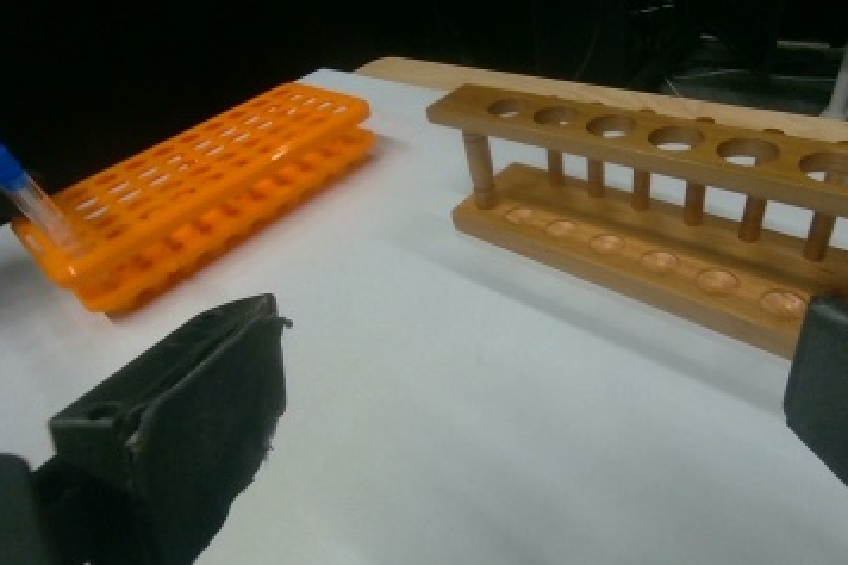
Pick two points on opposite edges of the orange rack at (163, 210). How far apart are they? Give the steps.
True span ~ 23.8 cm
Edges: (51, 276), (359, 100)
Span in the image = sqrt((359 - 51)**2 + (276 - 100)**2) = 355 px
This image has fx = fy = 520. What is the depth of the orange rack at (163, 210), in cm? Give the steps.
Depth = focal length * true span / span in the image = 520 * 23.8 / 355 = 34.9 cm
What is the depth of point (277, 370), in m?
0.084
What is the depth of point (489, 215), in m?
0.324
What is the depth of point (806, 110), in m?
1.554
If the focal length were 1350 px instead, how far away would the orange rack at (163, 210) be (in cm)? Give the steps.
Depth = focal length * true span / span in the image = 1350 * 23.8 / 355 = 90.5 cm
